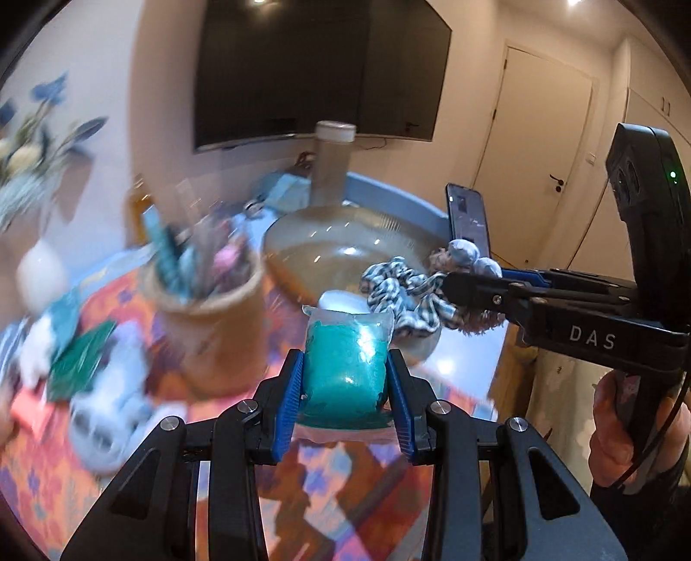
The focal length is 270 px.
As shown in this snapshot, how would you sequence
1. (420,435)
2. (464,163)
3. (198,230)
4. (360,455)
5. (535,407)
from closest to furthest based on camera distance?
(420,435) < (198,230) < (360,455) < (535,407) < (464,163)

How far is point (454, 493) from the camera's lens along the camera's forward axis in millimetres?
43

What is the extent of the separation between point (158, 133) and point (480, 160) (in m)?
2.538

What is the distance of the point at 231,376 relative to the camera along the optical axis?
20.0cm

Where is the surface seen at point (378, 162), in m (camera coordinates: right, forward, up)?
(0.138, 0.917, 0.475)

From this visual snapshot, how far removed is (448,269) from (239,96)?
0.405 m

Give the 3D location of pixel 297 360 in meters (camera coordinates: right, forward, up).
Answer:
(-0.019, 0.111, -0.031)

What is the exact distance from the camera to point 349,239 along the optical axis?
0.460m

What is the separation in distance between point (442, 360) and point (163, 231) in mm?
317

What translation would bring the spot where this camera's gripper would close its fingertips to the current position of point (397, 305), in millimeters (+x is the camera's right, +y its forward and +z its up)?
(33, 24, 24)

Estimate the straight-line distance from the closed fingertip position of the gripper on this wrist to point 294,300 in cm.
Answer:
20.7

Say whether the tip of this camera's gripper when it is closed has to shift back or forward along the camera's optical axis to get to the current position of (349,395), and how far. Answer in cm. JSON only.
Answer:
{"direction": "back", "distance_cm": 3.2}

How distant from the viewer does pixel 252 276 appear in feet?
0.585

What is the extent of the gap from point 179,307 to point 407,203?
474 mm

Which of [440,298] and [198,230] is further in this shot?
[198,230]

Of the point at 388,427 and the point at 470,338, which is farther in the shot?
the point at 470,338

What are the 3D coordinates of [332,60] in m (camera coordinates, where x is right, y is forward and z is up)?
(-0.021, 0.399, 0.470)

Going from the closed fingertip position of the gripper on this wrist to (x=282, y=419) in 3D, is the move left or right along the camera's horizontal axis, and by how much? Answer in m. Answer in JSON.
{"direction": "left", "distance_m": 0.019}

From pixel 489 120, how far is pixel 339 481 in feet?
8.546

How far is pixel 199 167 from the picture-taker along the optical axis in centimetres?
42.4

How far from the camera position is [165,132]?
0.326 meters

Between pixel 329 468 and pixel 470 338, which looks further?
pixel 470 338

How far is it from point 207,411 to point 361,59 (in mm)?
713

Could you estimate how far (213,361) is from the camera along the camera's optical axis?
0.180 meters

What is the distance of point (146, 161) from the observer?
327mm

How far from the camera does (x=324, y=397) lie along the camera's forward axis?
0.099 metres

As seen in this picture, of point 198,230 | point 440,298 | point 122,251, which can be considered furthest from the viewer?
point 122,251
